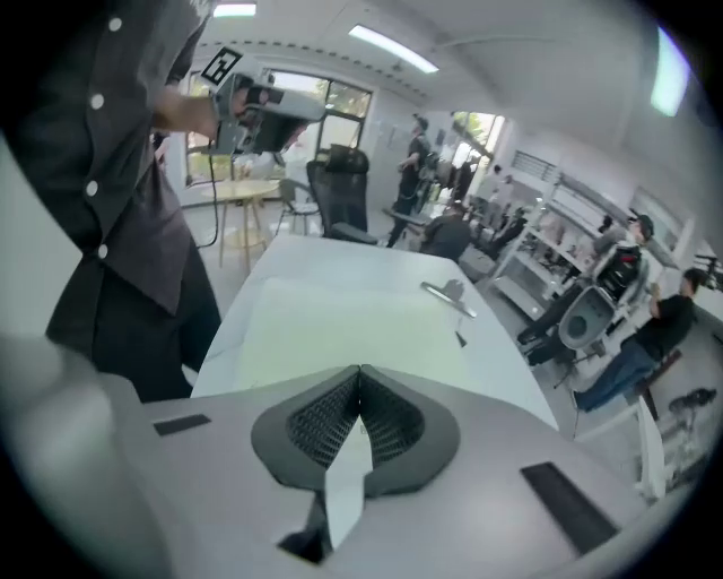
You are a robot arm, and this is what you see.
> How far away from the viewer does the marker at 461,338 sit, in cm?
approx. 35.2 centimetres
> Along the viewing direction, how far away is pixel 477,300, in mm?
approx. 492 millimetres
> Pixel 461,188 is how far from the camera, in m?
approx. 4.047 metres
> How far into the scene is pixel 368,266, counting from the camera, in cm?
approx. 49.3 centimetres
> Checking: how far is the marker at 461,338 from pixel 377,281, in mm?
approx. 249 millimetres
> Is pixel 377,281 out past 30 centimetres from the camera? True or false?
true
